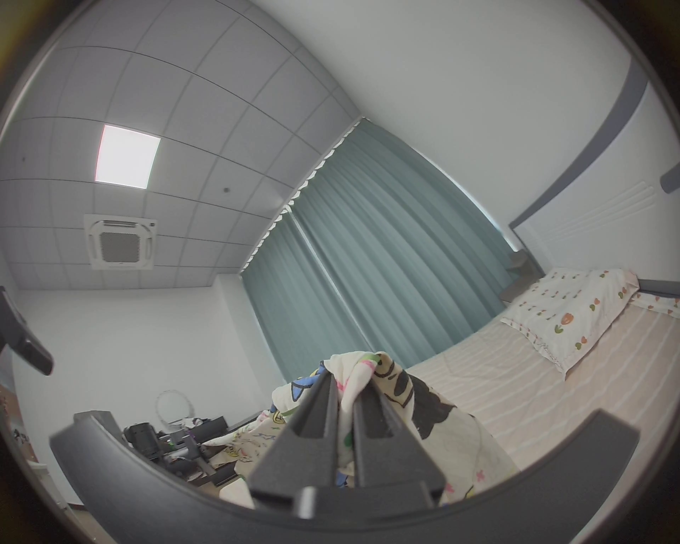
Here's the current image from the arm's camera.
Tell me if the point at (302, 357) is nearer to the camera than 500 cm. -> yes
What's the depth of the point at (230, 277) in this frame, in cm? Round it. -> 308 cm
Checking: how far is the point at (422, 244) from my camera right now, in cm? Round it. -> 158 cm
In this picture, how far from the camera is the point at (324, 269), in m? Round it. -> 2.16 m
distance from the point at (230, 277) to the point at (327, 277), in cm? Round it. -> 211 cm
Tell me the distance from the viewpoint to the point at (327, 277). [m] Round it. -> 2.14 m
